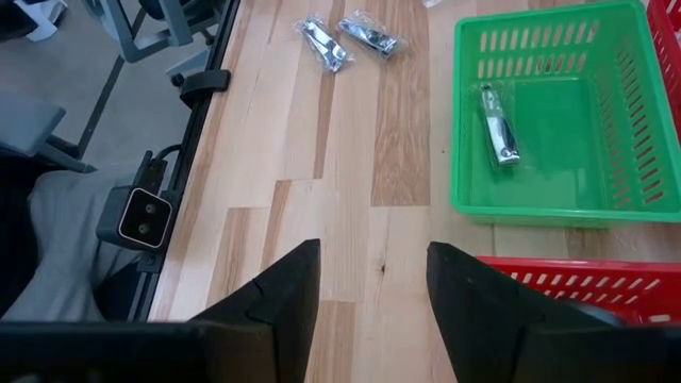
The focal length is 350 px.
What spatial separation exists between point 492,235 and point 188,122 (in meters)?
0.32

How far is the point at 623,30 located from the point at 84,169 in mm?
953

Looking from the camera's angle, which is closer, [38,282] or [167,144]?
[38,282]

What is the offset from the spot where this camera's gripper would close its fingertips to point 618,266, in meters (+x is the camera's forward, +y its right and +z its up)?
(0.055, 0.124, -0.017)

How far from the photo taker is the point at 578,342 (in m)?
0.05

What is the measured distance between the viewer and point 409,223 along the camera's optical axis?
0.856 feet

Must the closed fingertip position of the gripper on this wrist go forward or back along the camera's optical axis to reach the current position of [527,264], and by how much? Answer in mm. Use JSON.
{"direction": "forward", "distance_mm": 66}

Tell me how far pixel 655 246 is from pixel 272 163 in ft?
0.94

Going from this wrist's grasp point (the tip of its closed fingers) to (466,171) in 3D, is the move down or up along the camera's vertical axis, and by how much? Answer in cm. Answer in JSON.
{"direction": "up", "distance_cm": 3.4}

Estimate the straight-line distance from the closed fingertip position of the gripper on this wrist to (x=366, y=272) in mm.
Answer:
152

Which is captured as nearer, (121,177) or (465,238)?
(465,238)

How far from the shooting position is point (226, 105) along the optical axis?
1.206ft

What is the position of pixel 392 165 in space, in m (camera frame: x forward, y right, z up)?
(0.285, 0.043, 0.023)

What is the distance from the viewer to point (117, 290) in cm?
66.1

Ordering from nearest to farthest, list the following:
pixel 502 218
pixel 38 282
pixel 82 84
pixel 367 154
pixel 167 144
pixel 502 218 < pixel 367 154 < pixel 38 282 < pixel 167 144 < pixel 82 84

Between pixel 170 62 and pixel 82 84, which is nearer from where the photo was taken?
pixel 170 62

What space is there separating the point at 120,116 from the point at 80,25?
1068 mm

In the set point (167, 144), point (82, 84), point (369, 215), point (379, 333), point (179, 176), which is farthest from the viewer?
point (82, 84)

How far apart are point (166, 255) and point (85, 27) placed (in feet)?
8.88

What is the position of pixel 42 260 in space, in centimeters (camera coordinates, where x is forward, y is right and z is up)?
(62.5, -54.6, -12.3)

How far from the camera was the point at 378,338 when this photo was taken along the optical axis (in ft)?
0.77

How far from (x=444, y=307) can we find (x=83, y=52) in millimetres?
2747

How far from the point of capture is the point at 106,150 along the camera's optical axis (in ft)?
5.53

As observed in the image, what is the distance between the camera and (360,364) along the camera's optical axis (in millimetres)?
231

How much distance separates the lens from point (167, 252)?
0.31 metres

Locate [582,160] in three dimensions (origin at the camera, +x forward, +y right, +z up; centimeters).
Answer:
(24.3, 17.2, 2.4)

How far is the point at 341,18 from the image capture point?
1.224 ft
